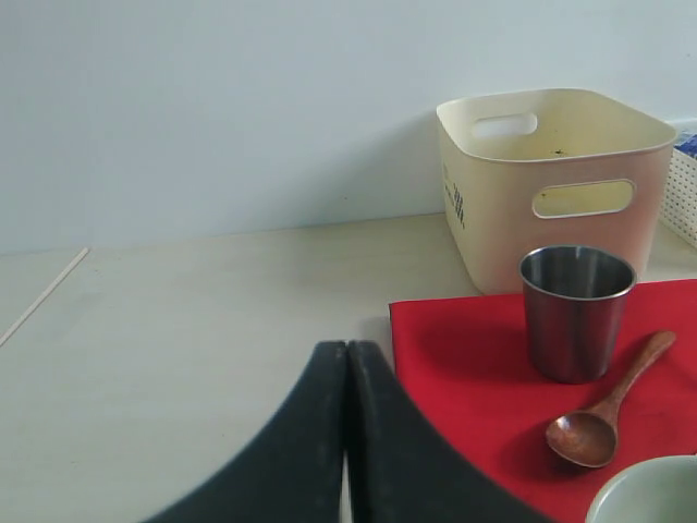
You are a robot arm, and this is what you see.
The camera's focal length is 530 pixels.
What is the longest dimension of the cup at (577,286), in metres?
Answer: roughly 0.097 metres
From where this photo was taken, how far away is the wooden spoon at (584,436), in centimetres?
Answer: roughly 32.6 centimetres
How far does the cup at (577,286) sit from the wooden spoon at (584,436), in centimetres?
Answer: roughly 11.2 centimetres
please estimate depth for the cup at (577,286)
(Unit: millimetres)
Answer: roughly 396 millimetres
